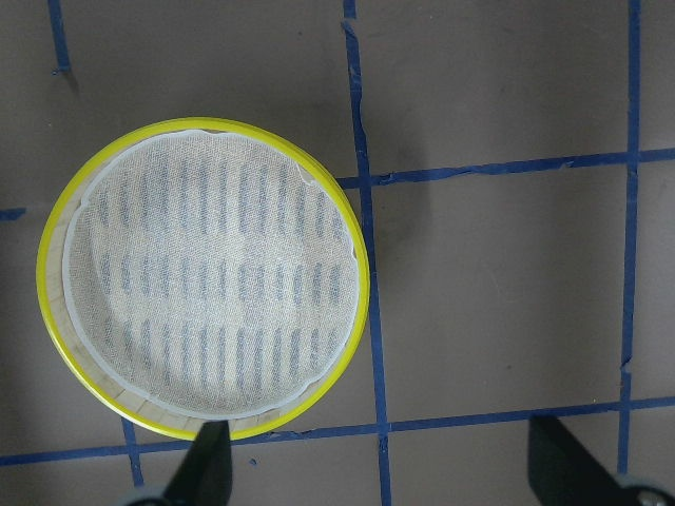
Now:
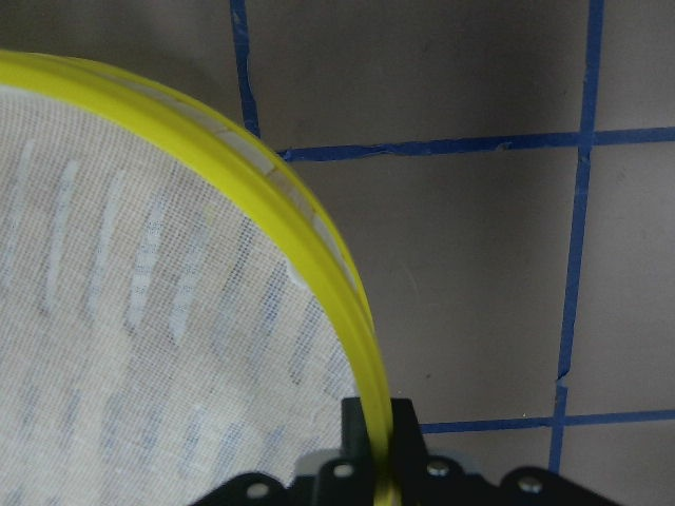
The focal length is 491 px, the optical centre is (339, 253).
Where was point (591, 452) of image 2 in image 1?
[655, 435]
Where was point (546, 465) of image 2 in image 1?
[616, 448]
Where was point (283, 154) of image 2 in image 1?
[387, 177]
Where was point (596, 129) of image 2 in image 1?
[640, 149]
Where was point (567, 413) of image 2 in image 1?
[632, 398]
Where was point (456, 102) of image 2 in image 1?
[527, 131]
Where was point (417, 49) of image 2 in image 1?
[495, 90]
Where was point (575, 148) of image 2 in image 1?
[624, 164]
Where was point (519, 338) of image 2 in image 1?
[587, 330]
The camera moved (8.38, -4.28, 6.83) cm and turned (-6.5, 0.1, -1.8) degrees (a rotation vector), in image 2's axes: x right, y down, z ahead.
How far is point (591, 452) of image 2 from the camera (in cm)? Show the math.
Same point in image 1: (655, 435)
Lens distortion: small
With the camera's turn undone = (655, 435) rotated by (6.5, -0.1, 1.8) degrees = (638, 383)
Shift in y = 383 − 452 = -69 px
Pixels from centre = 383 − 253 = 130 px
Depth = (focal length × move down − pixels from centre × move ahead) / shift = (491 × (-4.28) − 130 × 6.83) / (-69) = (-2101.48 − 887.9) / (-69) = -2989.38 / (-69) = 43.3 cm
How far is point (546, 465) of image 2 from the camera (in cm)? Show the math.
Same point in image 1: (616, 448)
Lens distortion: small
With the camera's turn undone = (616, 448) rotated by (6.5, -0.1, 1.8) degrees = (599, 394)
Shift in y = 394 − 465 = -71 px
Pixels from centre = 394 − 253 = 141 px
Depth = (focal length × move down − pixels from centre × move ahead) / shift = (491 × (-4.28) − 141 × 6.83) / (-71) = (-2101.48 − 963.03) / (-71) = -3064.51 / (-71) = 43.2 cm
